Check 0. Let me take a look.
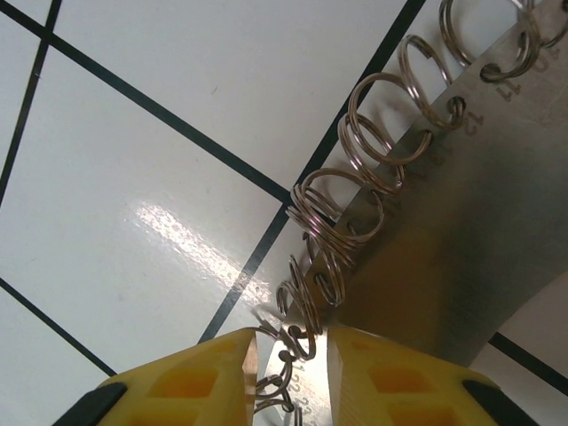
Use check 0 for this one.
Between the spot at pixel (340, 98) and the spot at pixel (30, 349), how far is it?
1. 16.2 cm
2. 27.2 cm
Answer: 1
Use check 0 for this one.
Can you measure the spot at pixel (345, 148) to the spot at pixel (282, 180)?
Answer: 2.0 cm
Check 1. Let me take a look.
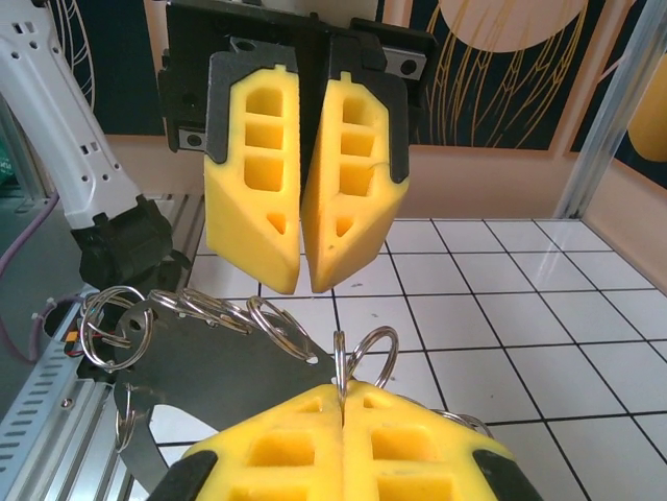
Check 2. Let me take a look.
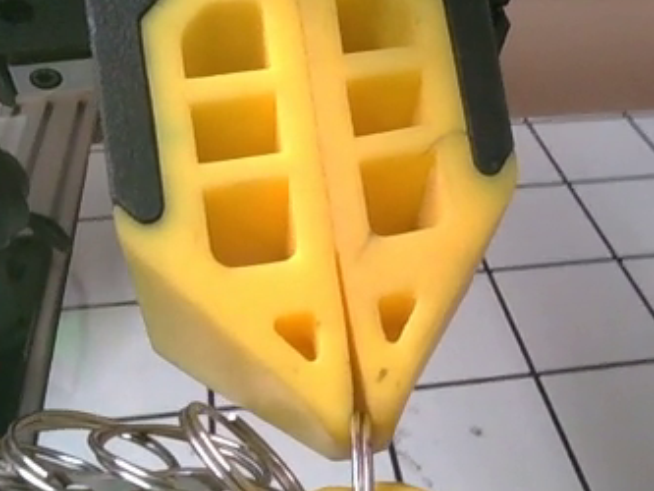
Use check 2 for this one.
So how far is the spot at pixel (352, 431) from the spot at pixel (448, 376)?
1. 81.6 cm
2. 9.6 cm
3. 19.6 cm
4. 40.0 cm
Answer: 4
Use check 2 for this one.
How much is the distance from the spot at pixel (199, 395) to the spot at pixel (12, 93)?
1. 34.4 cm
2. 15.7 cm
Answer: 1
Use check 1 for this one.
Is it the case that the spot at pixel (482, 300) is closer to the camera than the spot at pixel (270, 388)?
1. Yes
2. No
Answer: 2
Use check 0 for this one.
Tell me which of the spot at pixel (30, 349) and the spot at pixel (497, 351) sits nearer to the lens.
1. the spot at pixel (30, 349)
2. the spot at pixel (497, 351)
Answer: 2
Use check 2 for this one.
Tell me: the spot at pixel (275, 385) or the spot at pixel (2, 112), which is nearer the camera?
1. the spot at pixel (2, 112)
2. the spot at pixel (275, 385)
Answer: 2
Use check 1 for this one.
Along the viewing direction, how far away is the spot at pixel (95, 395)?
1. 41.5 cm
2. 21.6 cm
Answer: 1
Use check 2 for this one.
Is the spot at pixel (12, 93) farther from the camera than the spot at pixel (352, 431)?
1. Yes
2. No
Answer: 1
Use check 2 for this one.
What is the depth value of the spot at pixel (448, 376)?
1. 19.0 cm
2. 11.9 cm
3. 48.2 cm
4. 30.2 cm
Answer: 3
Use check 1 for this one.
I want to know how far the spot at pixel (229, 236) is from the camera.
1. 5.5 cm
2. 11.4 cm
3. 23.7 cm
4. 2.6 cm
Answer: 2
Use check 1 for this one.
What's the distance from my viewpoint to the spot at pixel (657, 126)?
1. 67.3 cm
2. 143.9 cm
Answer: 1
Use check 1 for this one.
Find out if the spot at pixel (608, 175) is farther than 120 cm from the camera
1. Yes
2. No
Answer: 2
